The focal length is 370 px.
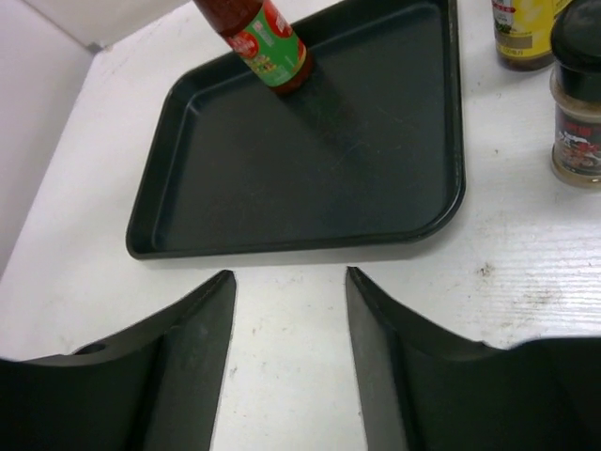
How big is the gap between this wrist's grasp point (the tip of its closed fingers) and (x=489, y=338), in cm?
13.2

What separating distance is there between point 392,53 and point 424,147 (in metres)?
0.106

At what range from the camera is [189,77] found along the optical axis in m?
0.450

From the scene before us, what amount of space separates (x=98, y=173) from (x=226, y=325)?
20.24 inches

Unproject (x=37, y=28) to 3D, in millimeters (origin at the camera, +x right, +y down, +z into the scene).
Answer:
(-519, -392, 715)

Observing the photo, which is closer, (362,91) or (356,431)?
(356,431)

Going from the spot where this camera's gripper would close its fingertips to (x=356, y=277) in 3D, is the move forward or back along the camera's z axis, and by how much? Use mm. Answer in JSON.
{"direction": "back", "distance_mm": 21}

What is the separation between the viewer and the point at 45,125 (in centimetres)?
72.1

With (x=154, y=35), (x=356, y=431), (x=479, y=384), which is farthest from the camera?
(x=154, y=35)

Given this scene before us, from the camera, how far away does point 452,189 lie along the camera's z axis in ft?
0.799

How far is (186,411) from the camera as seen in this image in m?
0.087

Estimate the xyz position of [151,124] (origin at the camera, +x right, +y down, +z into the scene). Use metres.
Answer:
(-0.208, -0.144, 0.508)

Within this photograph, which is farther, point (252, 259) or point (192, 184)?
point (192, 184)

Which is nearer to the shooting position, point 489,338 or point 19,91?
point 489,338

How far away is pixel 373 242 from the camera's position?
24.7cm

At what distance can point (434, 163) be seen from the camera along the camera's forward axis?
0.856 feet

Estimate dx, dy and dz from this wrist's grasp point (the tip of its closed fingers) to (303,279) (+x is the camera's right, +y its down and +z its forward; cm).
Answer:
(0.6, 2.0, 13.8)

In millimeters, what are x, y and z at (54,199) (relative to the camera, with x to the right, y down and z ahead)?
(-407, -48, 602)

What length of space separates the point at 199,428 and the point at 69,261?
497 millimetres

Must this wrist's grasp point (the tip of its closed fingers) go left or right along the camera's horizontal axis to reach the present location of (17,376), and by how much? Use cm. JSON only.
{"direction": "left", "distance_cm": 2.7}

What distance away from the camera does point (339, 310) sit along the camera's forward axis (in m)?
0.262

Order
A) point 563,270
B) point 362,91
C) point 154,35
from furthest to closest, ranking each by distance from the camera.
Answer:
point 154,35
point 362,91
point 563,270

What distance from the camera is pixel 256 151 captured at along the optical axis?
0.368 m

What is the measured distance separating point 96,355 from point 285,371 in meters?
0.219

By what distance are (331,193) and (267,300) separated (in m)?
0.101

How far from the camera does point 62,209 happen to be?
572 millimetres

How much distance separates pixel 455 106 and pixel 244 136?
0.714 feet
